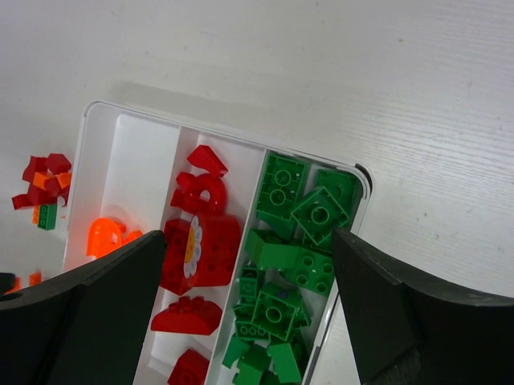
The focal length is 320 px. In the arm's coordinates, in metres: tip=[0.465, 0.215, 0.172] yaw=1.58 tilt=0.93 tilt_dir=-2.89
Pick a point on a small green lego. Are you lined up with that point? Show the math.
Small green lego: at (238, 348)
Where the gripper would land, going straight down: (296, 220)
Error right in the image ≈ -0.059 m
Error up in the image ≈ -0.116 m
Image right, in the arm's axes = (cos(yaw), sin(yaw)) = (cos(1.58), sin(1.58)) = (-0.009, 1.000)
Image up, in the arm's axes = (-sin(yaw), cos(yaw)) = (-1.000, -0.009)
Move = error right · image right + error up · image up = -0.059 · (-0.009, 1.000) + (-0.116) · (-1.000, -0.009) = (0.117, -0.058) m
Goal = tip + move = (0.465, 0.215) + (0.117, -0.058) = (0.582, 0.157) m
Length of the move = √(0.117² + (-0.058)²) = 0.131 m
Lined up (within 0.02 m)? 0.131 ≥ 0.02, so no
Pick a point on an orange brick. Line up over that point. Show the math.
Orange brick: at (61, 176)
Where the gripper would land, going straight down: (296, 220)
Error right in the image ≈ -0.268 m
Error up in the image ≈ 0.046 m
Image right, in the arm's axes = (cos(yaw), sin(yaw)) = (cos(1.58), sin(1.58)) = (-0.009, 1.000)
Image up, in the arm's axes = (-sin(yaw), cos(yaw)) = (-1.000, -0.009)
Move = error right · image right + error up · image up = -0.268 · (-0.009, 1.000) + 0.046 · (-1.000, -0.009) = (-0.044, -0.268) m
Goal = tip + move = (0.465, 0.215) + (-0.044, -0.268) = (0.421, -0.053) m
Length of the move = √((-0.044)² + (-0.268)²) = 0.272 m
Lined up before moving (within 0.02 m)? 0.272 ≥ 0.02, so no
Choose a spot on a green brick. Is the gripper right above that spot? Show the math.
Green brick: at (46, 210)
Where the gripper would land, going straight down: (296, 220)
Error right in the image ≈ -0.301 m
Error up in the image ≈ 0.009 m
Image right, in the arm's axes = (cos(yaw), sin(yaw)) = (cos(1.58), sin(1.58)) = (-0.009, 1.000)
Image up, in the arm's axes = (-sin(yaw), cos(yaw)) = (-1.000, -0.009)
Move = error right · image right + error up · image up = -0.301 · (-0.009, 1.000) + 0.009 · (-1.000, -0.009) = (-0.006, -0.301) m
Goal = tip + move = (0.465, 0.215) + (-0.006, -0.301) = (0.459, -0.086) m
Length of the move = √((-0.006)² + (-0.301)²) = 0.301 m
Lined up (within 0.02 m)? 0.301 ≥ 0.02, so no
